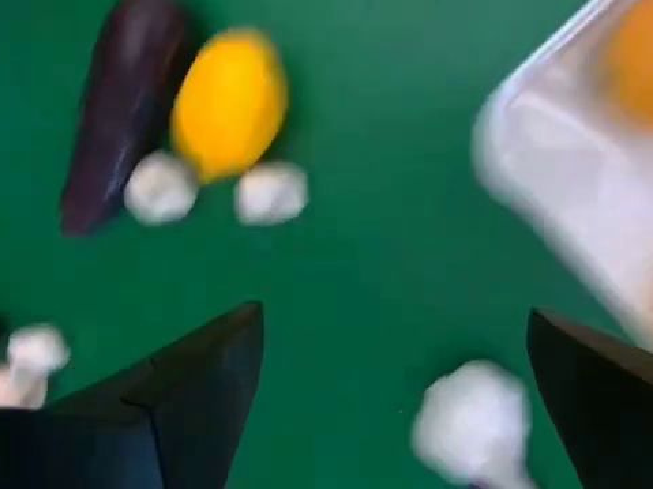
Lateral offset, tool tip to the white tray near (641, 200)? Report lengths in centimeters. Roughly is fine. 12 centimeters to the right
